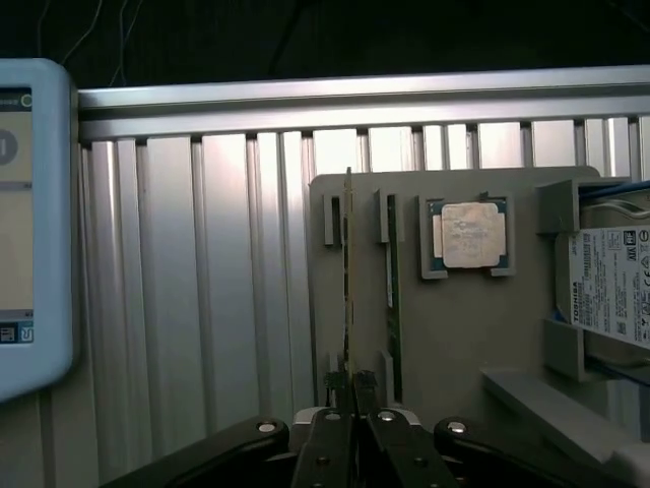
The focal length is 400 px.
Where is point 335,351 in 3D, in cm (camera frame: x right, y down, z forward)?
(0.8, 7.1, 28.0)

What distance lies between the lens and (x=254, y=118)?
28.8 cm

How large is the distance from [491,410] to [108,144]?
33.3cm

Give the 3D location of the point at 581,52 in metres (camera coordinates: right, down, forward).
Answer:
(0.744, -0.568, 1.143)

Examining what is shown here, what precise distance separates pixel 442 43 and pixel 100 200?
111.7cm

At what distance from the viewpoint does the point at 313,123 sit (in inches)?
11.35

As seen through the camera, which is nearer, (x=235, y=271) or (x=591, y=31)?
(x=235, y=271)

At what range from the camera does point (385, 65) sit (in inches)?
43.97

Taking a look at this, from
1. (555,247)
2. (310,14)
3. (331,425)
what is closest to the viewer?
(331,425)

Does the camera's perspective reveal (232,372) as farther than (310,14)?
No

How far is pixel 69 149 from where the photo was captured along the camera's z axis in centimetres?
26.0

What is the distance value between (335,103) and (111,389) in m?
0.263

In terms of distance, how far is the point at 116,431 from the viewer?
0.940 ft

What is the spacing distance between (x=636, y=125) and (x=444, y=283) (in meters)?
0.187

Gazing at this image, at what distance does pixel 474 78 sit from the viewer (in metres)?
0.289

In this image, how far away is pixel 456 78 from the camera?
0.289 metres

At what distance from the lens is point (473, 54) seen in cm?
112.6
